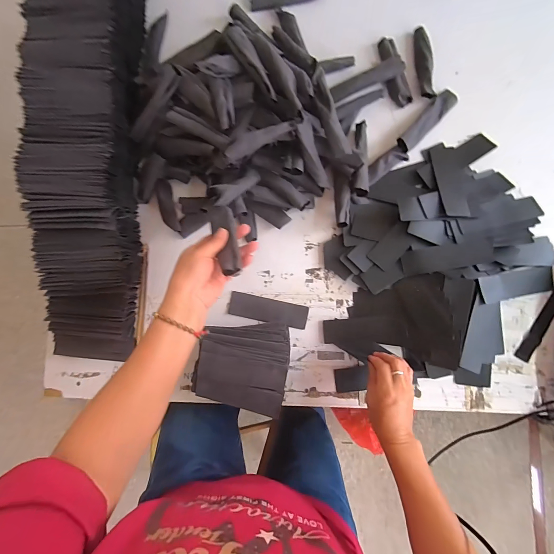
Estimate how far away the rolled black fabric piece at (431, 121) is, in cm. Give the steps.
Edge pixels: (453, 92), (400, 148)
Physical size ≈ 14.7 cm
Apparent size = √((453 − 400)² + (148 − 92)²) = 77 px
Focal length ≈ 300 px
Distance from the camera = focal length × physical size / apparent size = 300 × 14.7 / 77 = 57.3 cm
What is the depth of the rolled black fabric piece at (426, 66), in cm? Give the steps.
Edge pixels: (420, 26), (427, 98)
Physical size ≈ 14.2 cm
Apparent size = √((427 − 420)² + (98 − 26)²) = 72 px
Distance from the camera = focal length × physical size / apparent size = 300 × 14.2 / 72 = 59.2 cm
